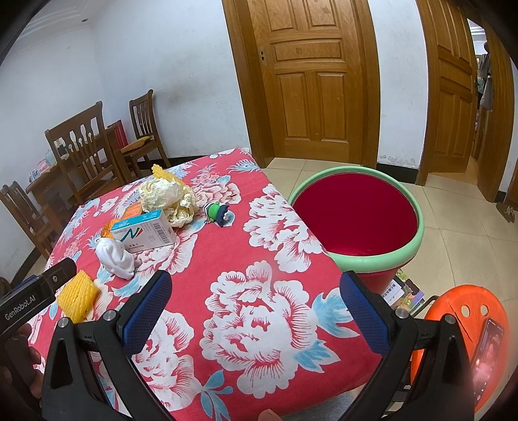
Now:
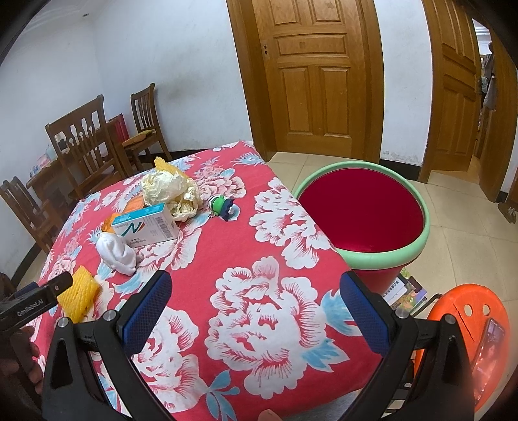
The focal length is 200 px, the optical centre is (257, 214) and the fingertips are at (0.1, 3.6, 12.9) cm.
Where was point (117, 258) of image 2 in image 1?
[116, 263]
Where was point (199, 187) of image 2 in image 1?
[196, 193]
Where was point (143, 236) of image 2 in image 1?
[142, 241]
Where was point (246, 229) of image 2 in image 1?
[241, 234]
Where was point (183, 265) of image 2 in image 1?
[179, 270]
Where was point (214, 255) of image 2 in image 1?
[210, 260]
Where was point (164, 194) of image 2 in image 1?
[161, 200]
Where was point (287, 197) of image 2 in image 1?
[281, 202]
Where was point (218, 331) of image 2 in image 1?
[212, 333]
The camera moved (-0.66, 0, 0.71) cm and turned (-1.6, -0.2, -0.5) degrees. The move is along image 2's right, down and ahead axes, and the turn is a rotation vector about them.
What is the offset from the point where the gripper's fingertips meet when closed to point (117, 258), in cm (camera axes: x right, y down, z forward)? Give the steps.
Match in image 1: (116, 263)
Lens distortion: too large to triangulate
Depth ≈ 19.3 cm
Right of the camera ≈ -16.9 cm
Down from the camera ≈ 5.3 cm
Offset = (right, down, depth) − fingertips = (-16.9, 5.3, 19.3) − (0.1, 3.6, 12.9) = (-17.0, 1.7, 6.4) cm
Is that point where the fingertips would close? no
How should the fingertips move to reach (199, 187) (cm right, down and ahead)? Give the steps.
Match in image 1: (196, 193)
Lens distortion: small
Without the rotation = (196, 193) rotated by (1.6, 0.2, 0.5) degrees = (197, 187)
Disparity in x = 197 − 199 = -2 px, too small to triangulate
Depth ≈ 35.5 cm
Right of the camera ≈ -10.6 cm
Down from the camera ≈ -5.1 cm
Offset = (right, down, depth) − fingertips = (-10.6, -5.1, 35.5) − (0.1, 3.6, 12.9) = (-10.7, -8.7, 22.6) cm
Is that point where the fingertips would close? no
